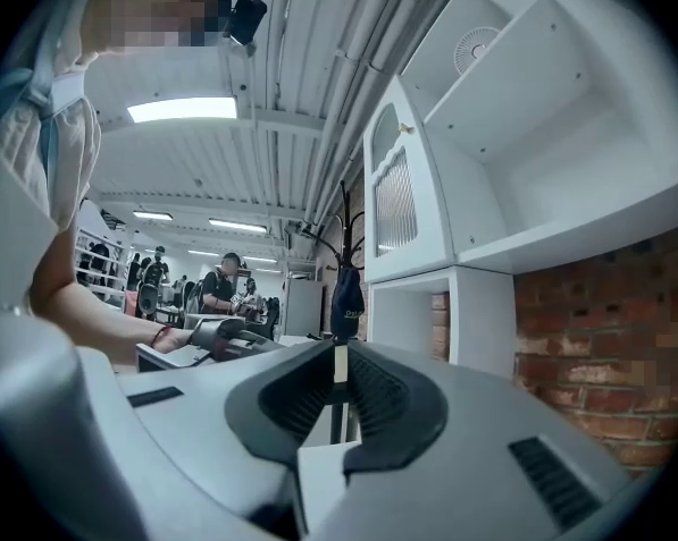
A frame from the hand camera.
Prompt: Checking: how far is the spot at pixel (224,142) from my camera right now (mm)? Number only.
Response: 1516

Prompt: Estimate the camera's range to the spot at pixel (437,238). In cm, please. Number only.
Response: 23.8

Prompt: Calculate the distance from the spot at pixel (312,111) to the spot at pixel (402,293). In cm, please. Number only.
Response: 180.4

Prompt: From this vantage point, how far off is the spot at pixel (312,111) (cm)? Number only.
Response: 124.9

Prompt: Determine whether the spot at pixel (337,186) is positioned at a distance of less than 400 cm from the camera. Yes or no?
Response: yes

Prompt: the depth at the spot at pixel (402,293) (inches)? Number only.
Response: 19.6

